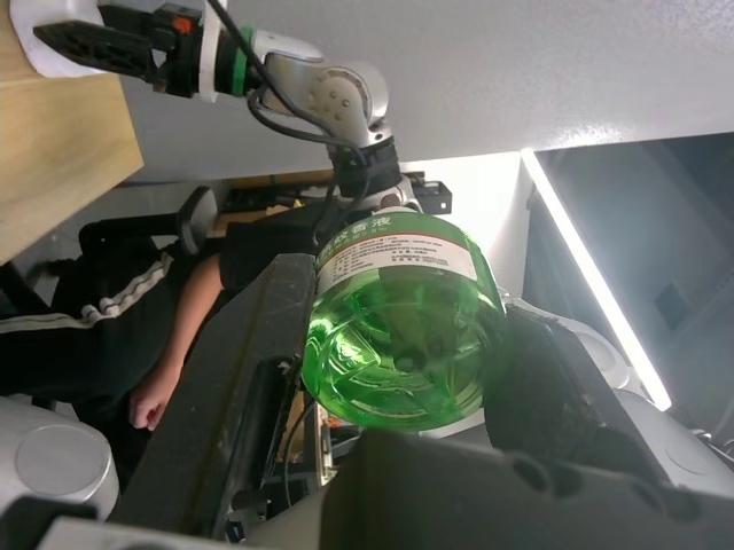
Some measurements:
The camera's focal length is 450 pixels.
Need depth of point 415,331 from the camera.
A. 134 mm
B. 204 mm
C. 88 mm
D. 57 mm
C

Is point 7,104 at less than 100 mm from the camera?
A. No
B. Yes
A

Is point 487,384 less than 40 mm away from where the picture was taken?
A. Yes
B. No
B

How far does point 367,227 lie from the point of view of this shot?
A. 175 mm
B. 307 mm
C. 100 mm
C

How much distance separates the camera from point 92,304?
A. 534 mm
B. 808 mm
B

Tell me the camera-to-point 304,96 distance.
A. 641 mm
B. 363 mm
B

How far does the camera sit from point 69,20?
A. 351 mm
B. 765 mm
A

